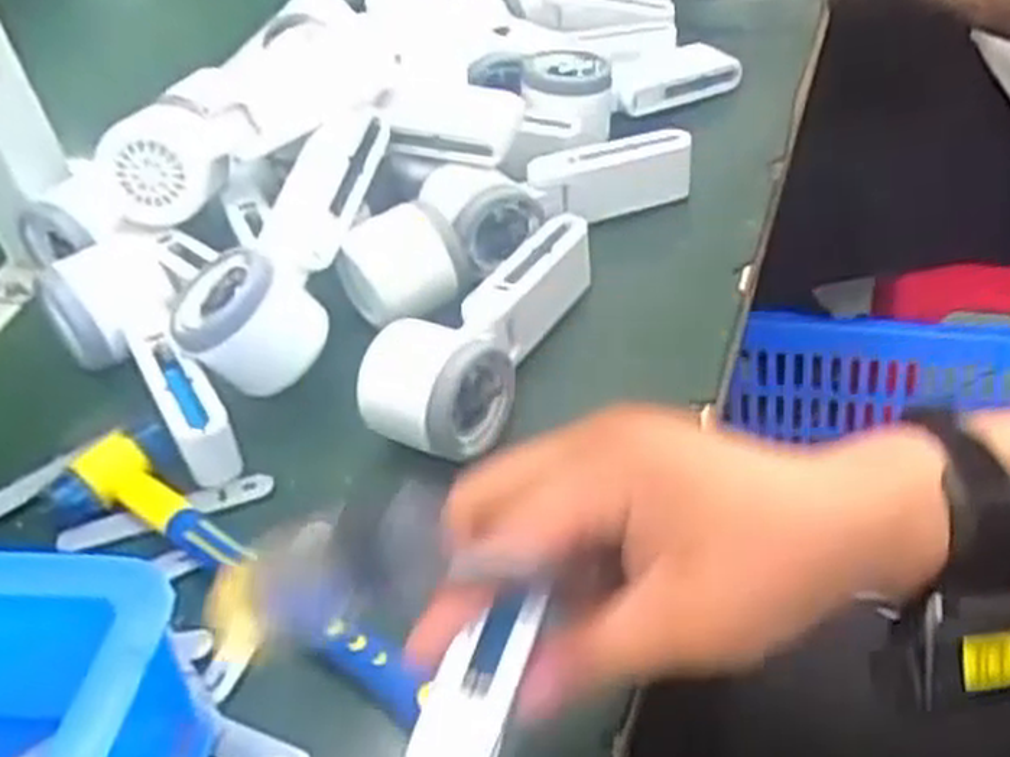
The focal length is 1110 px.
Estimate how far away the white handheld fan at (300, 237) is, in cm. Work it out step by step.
Opposite edges: (385, 116), (189, 357)
Actual span ≈ 15.9 cm
Apparent span = √((385 - 189)² + (357 - 116)²) = 311 px
Distance = focal length · actual span / apparent span = 1110 · 15.9 / 311 = 56.7 cm
